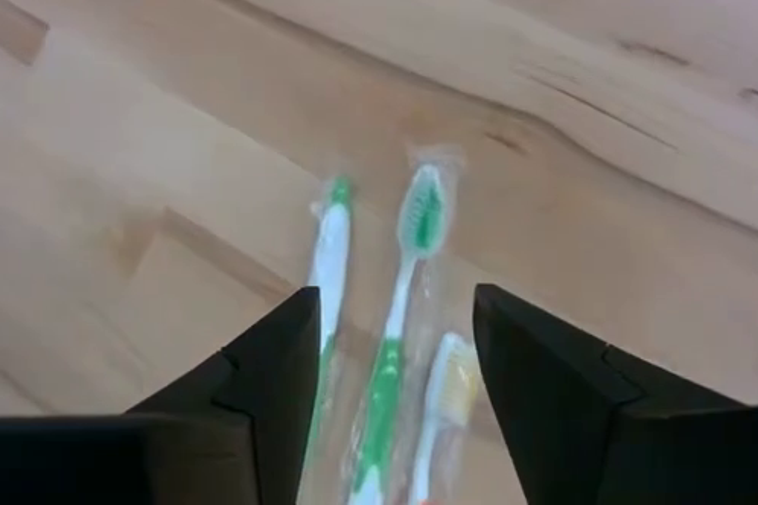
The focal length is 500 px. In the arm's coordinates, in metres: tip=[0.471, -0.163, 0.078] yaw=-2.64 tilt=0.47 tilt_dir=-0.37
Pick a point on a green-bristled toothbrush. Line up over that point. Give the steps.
Green-bristled toothbrush: at (420, 230)
Where the gripper would land: (456, 276)
Offset right in the image ≈ -0.013 m
Offset up in the image ≈ 0.018 m
Image right, in the arm's axes = (cos(yaw), sin(yaw)) = (cos(-2.64), sin(-2.64)) = (-0.877, -0.481)
Image up, in the arm's axes = (-sin(yaw), cos(yaw)) = (0.481, -0.877)
Move = offset right × image right + offset up × image up = -0.013 × (-0.877, -0.481) + 0.018 × (0.481, -0.877) = (0.020, -0.010) m
Goal = tip + move = (0.471, -0.163) + (0.020, -0.010) = (0.491, -0.173) m
Length of the move = √(0.020² + (-0.010)²) = 0.022 m
Lined up before the move (within 0.02 m)? 0.022 ≥ 0.02, so no
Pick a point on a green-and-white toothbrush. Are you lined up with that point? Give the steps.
Green-and-white toothbrush: at (329, 262)
Where the gripper would land: (456, 276)
Offset right in the image ≈ -0.050 m
Offset up in the image ≈ 0.005 m
Image right, in the arm's axes = (cos(yaw), sin(yaw)) = (cos(-2.64), sin(-2.64)) = (-0.877, -0.481)
Image up, in the arm's axes = (-sin(yaw), cos(yaw)) = (0.481, -0.877)
Move = offset right × image right + offset up × image up = -0.050 × (-0.877, -0.481) + 0.005 × (0.481, -0.877) = (0.046, 0.020) m
Goal = tip + move = (0.471, -0.163) + (0.046, 0.020) = (0.517, -0.143) m
Length of the move = √(0.046² + 0.020²) = 0.050 m
Lined up (within 0.02 m)? 0.050 ≥ 0.02, so no
